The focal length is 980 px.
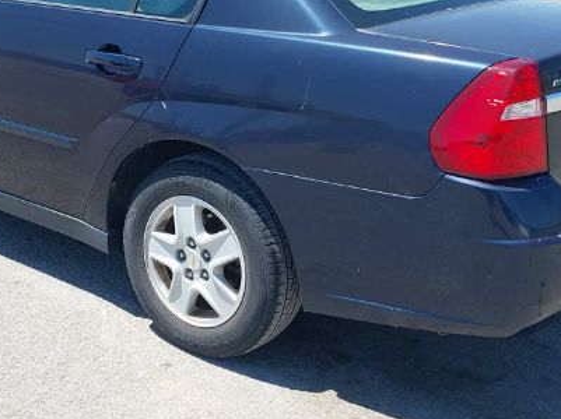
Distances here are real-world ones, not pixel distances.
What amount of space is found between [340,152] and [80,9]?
129 centimetres

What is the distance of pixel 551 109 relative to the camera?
286 cm

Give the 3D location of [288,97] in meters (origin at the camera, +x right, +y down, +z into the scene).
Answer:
(0.03, -0.35, 3.04)

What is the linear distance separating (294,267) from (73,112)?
1.06 meters

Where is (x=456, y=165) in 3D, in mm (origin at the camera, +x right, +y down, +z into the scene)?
(499, -126, 2794)

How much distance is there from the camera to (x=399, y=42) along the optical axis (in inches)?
117

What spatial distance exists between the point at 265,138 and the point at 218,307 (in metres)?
0.66

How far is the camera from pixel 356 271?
3040mm

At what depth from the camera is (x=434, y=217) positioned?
284cm

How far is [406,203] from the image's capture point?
2876 millimetres

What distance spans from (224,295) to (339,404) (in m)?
0.53

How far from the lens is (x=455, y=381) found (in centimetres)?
347

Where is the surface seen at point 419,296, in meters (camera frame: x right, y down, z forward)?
(0.41, 0.26, 2.96)

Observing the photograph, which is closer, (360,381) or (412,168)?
(412,168)

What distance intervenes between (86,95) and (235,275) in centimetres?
87

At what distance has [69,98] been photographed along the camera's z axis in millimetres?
3598

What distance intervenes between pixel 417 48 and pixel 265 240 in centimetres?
79

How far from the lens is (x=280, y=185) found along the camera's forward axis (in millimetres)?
3098

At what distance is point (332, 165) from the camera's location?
2.98 meters

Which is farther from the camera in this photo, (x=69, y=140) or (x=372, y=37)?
(x=69, y=140)

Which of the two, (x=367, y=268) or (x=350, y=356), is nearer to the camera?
(x=367, y=268)
